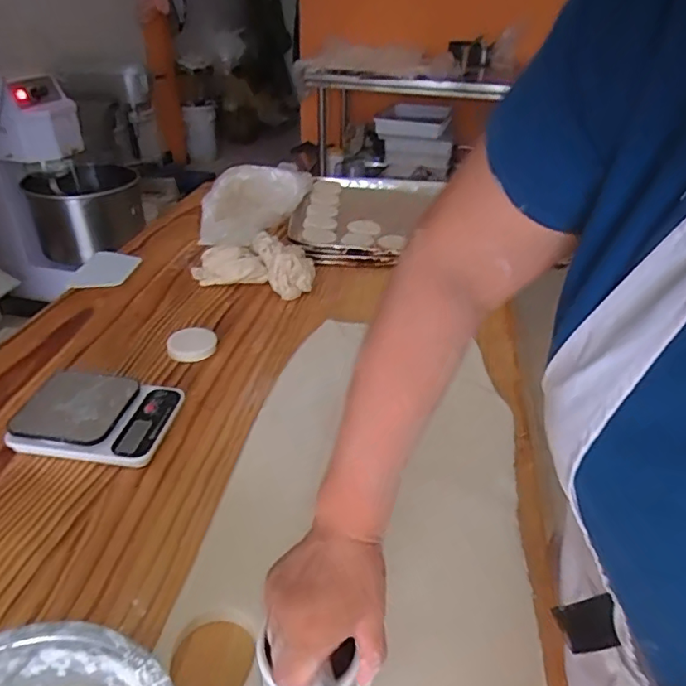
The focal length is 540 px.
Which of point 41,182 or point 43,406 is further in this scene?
point 41,182

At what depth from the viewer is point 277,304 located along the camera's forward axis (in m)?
0.882

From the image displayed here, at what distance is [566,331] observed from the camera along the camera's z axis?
0.922 feet

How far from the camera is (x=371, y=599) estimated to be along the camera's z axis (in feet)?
1.245

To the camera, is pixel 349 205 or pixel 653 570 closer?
pixel 653 570

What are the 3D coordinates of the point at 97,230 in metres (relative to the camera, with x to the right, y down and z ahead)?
(-0.621, -0.284, 1.374)

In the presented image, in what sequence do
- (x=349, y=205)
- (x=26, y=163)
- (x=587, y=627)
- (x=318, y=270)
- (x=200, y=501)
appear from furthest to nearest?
1. (x=26, y=163)
2. (x=349, y=205)
3. (x=318, y=270)
4. (x=200, y=501)
5. (x=587, y=627)

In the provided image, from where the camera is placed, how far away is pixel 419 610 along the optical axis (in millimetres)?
457

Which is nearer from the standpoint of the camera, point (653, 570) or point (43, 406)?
point (653, 570)

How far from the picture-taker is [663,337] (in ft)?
0.726

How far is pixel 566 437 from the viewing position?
0.274 m

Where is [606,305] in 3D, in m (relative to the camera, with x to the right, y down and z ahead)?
(0.123, -0.018, 0.254)

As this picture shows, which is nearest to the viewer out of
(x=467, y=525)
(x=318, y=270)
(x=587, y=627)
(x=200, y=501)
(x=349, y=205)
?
(x=587, y=627)

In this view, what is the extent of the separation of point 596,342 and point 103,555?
1.628 ft

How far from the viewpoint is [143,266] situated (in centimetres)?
92.6

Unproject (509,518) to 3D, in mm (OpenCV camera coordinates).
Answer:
(171, 179, 556)

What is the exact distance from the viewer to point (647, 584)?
23.3 centimetres

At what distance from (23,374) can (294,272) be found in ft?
1.326

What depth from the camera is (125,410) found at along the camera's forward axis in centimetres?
65.0

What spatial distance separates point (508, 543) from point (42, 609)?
0.435 metres

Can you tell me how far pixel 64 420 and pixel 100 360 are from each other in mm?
154

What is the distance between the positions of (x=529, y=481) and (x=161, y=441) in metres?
0.426

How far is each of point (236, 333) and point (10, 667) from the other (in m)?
0.502
